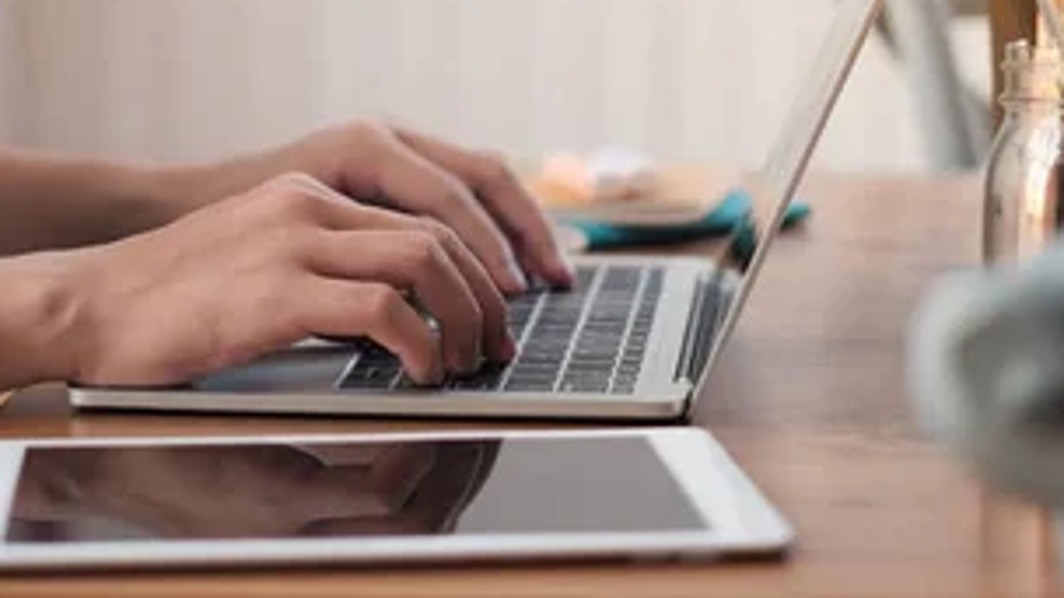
Q1. Say which is more distant from the camera: the tablet at pixel <341, 498> or the laptop keyboard at pixel <551, 340>.
Options: the laptop keyboard | the tablet
A1. the laptop keyboard

Q2. How long would a straight line from the laptop keyboard at pixel <551, 340> to the tablet at pixel <341, 498> be?
Options: 0.59m | 0.28m
A2. 0.28m

